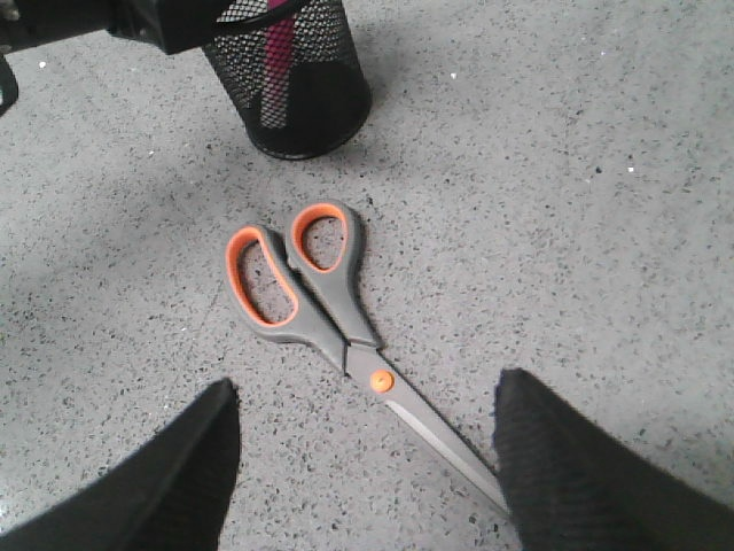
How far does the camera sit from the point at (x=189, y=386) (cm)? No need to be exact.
It's roughly 28 cm from the lens.
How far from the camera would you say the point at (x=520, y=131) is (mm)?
About 313 mm from the camera.
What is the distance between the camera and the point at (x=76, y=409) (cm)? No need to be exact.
I'd say 29 cm.
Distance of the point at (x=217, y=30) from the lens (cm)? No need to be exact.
Roughly 25 cm.
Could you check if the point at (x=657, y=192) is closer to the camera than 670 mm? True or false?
True.
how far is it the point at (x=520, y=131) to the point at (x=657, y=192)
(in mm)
They're about 79 mm apart.
